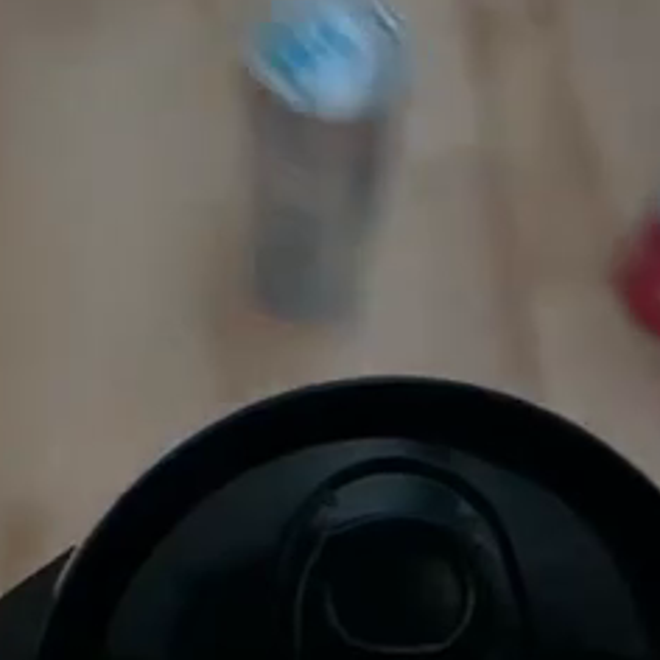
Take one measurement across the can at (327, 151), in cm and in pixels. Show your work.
True size ≈ 4.4 cm
Edge pixels: (253, 151), (387, 151)
Size in pixels = 387 - 253 = 134 px
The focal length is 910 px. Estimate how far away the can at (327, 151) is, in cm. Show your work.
Distance from the camera = focal length × true size / size in pixels = 910 × 4.4 / 134 = 29.9 cm
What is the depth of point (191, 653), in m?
0.078
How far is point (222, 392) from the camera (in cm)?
38.2
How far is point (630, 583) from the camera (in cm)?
8.2
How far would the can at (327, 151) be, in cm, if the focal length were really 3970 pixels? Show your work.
Distance from the camera = focal length × true size / size in pixels = 3970 × 4.4 / 134 = 130.4 cm
